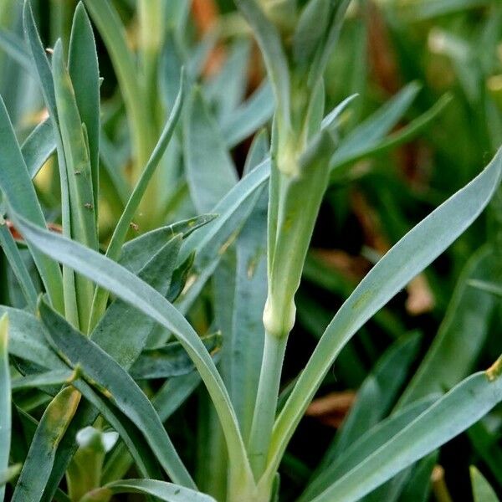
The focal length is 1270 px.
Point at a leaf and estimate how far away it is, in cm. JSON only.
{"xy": [77, 176], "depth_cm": 30.5}
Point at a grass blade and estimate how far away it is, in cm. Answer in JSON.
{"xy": [136, 200], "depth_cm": 31.1}
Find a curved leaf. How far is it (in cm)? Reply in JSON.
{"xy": [45, 446], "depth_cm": 29.7}
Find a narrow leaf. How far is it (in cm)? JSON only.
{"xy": [114, 388], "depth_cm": 29.3}
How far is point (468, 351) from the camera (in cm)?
40.5
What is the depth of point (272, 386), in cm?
30.3
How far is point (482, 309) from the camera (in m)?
0.41
